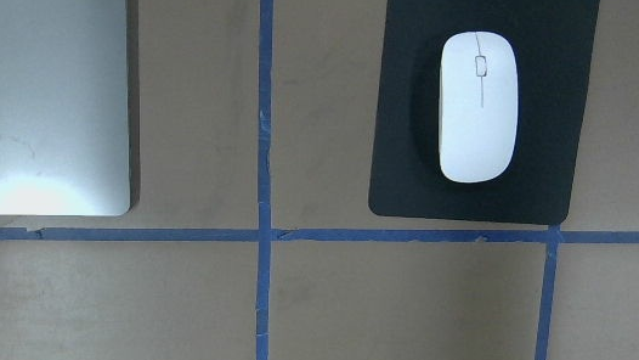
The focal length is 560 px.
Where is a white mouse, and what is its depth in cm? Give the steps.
Location: (478, 72)
Edges: (477, 182), (480, 32)
Apparent size = sqrt((480 - 477)^2 + (182 - 32)^2) = 150 px
Real size: about 11.1 cm
Distance = focal length * real size / apparent size = 560 * 11.1 / 150 = 41.4 cm
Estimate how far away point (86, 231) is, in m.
0.452
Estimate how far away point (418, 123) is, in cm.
44.4
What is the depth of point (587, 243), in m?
0.465
